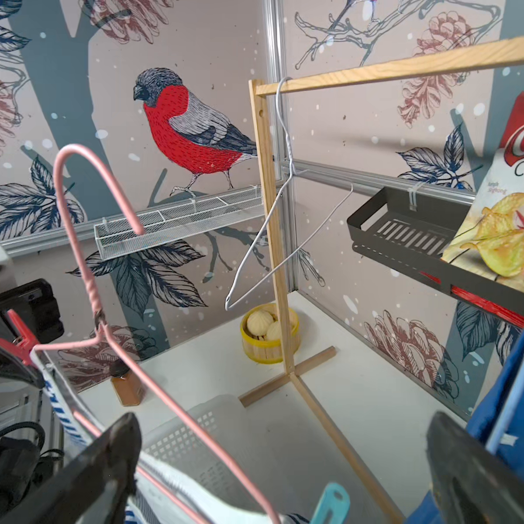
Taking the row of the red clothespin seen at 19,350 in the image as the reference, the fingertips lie below it.
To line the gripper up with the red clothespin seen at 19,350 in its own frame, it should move 24.5 cm to the left and 10.5 cm down.
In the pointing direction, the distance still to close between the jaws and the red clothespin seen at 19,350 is 14.4 cm.
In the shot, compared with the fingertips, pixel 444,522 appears lower.
